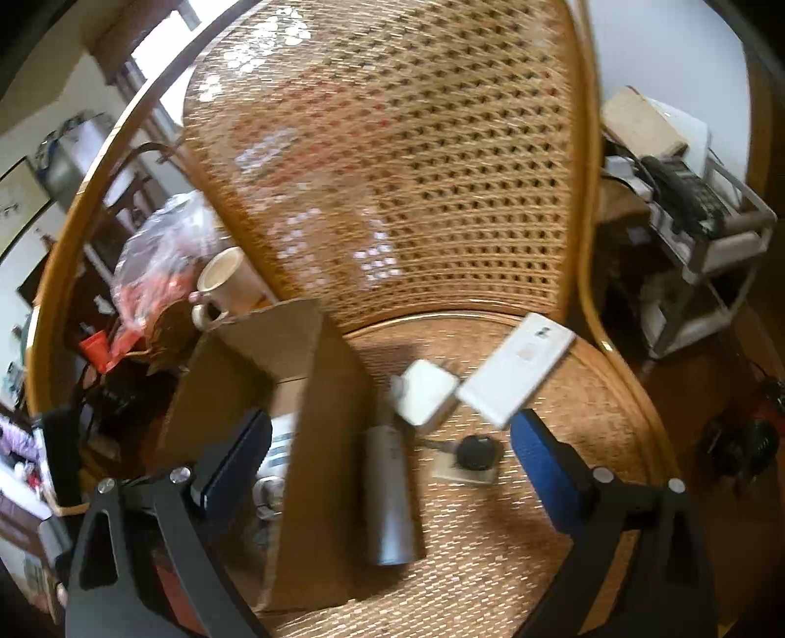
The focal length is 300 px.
- Teleop here, how wide is the white charger so I can set the jaws? Roughly is fine.
- Approx. 5 centimetres.
- Who's closer to the camera, the grey cylinder or the white flat box?
- The grey cylinder.
- depth from camera for the white charger
Roughly is fine.
- Approx. 24 centimetres.
- Which is nearer in depth, the rattan chair seat or the card?
- The rattan chair seat.
